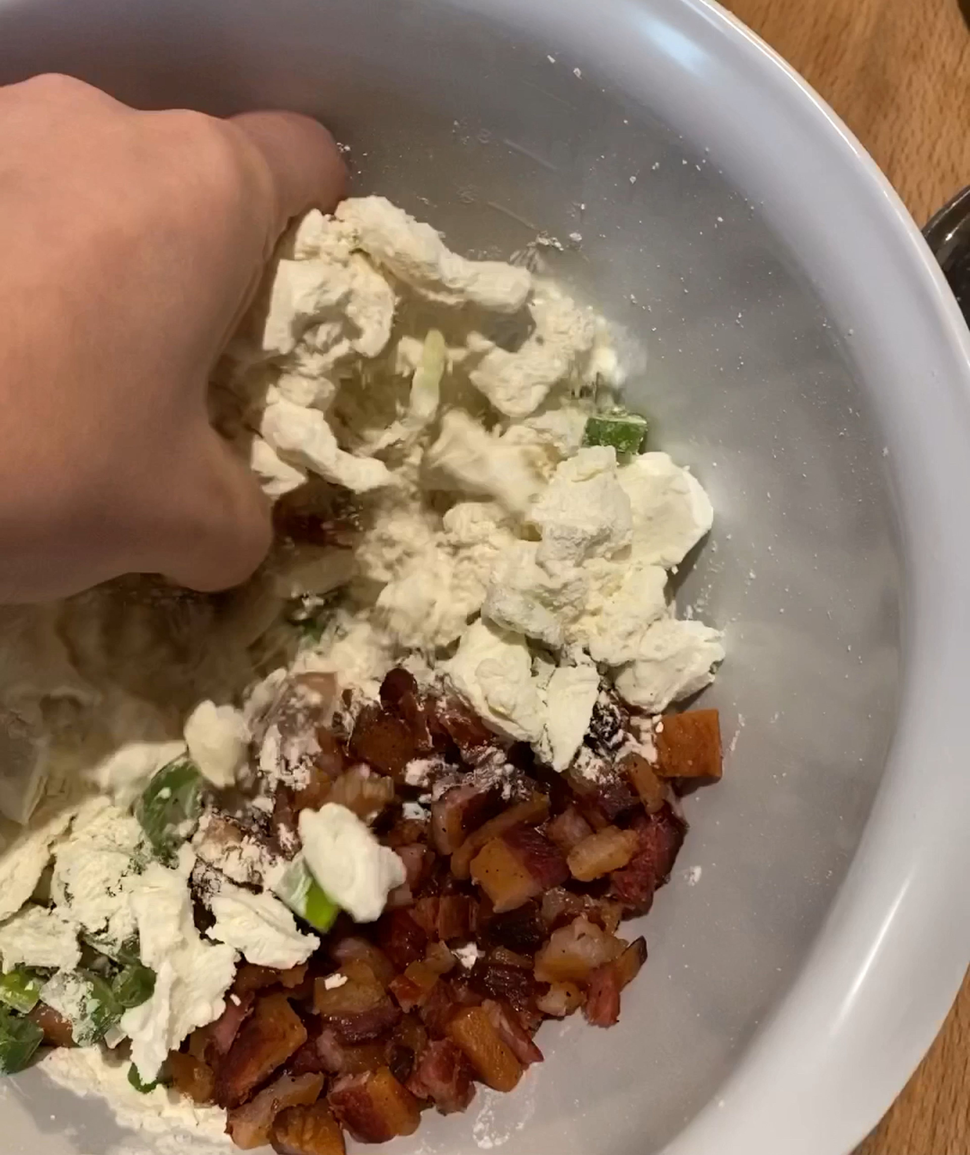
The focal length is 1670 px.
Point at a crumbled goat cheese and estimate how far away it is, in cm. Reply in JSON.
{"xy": [174, 967], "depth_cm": 31.0}
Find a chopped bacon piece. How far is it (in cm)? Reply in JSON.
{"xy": [259, 1049], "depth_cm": 31.5}
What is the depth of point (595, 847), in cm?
31.9
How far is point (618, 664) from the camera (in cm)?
32.2
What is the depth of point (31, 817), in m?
0.315
